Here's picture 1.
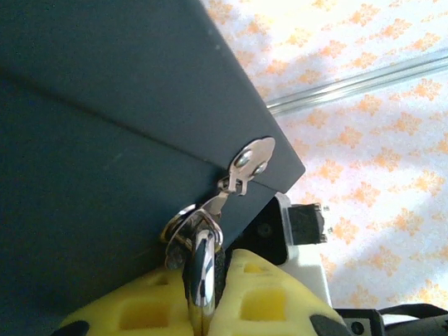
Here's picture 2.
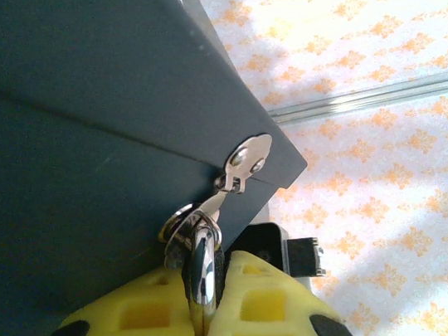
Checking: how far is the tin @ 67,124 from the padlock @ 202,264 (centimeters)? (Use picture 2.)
A string stretched from the tin @ 67,124 to the padlock @ 202,264 would measure 4.0 cm.
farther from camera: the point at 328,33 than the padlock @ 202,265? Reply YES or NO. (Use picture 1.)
YES
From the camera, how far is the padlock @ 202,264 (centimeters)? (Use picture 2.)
Along the camera's viewing axis, the padlock @ 202,264 is 6.9 cm out.
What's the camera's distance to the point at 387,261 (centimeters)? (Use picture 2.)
The point at 387,261 lies at roughly 68.7 cm from the camera.
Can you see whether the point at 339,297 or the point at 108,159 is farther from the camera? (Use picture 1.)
Of the pair the point at 339,297 and the point at 108,159, the one farther out is the point at 339,297.
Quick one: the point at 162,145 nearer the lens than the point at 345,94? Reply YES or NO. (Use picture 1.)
YES
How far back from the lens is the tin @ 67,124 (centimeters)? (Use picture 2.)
The photo places the tin @ 67,124 at a depth of 4.5 cm.
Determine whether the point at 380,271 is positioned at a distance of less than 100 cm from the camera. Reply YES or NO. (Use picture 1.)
YES
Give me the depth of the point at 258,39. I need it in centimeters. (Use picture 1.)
By my estimate, the point at 258,39 is 66.2 cm from the camera.
